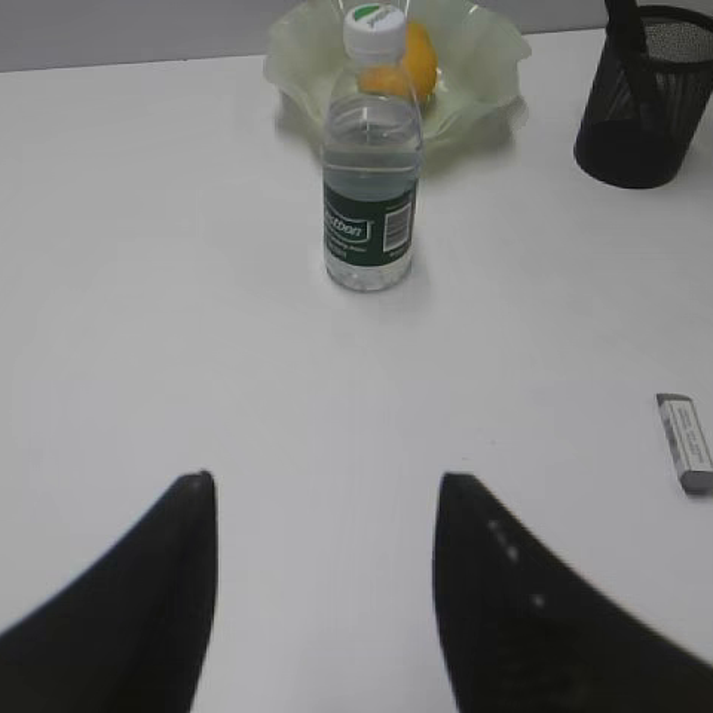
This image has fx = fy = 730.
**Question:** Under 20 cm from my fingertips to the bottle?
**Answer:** no

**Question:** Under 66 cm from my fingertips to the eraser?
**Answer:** yes

